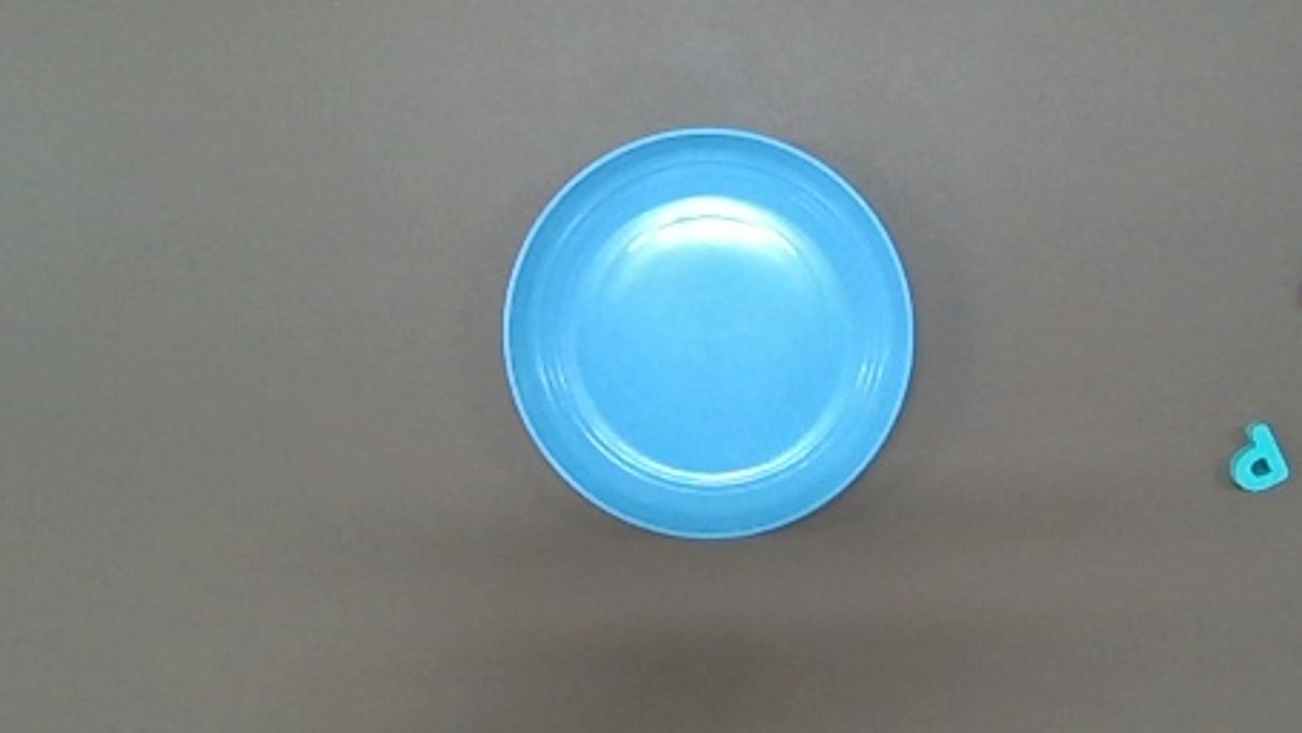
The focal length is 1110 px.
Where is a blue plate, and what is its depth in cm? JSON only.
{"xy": [708, 327], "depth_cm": 55.0}
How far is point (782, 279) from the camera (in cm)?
54.7
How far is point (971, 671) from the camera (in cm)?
57.1
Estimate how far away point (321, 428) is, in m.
0.561
